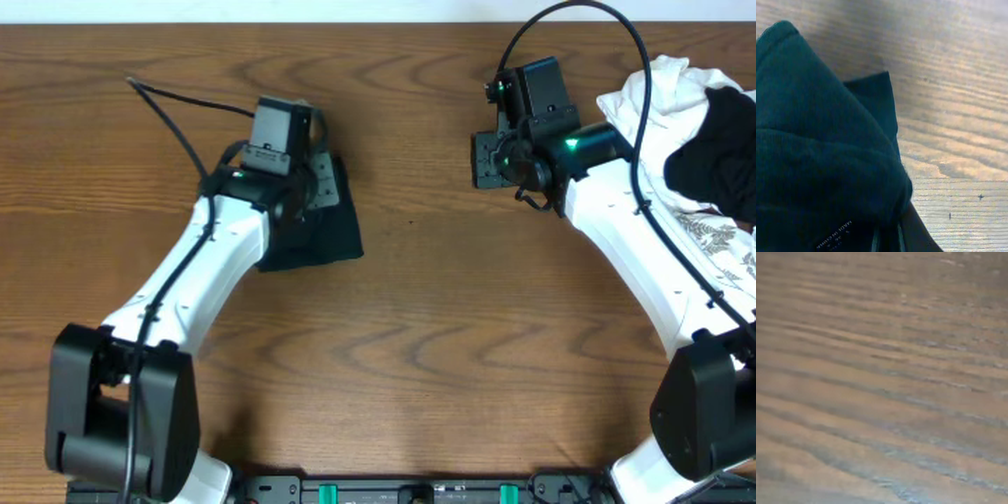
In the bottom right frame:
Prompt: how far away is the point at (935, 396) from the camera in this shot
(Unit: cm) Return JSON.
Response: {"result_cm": 25}

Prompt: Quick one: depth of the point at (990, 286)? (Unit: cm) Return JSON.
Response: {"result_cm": 25}

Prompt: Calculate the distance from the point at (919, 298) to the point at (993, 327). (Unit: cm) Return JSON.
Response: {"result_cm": 5}

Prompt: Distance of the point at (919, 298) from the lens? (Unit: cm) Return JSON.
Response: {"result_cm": 26}

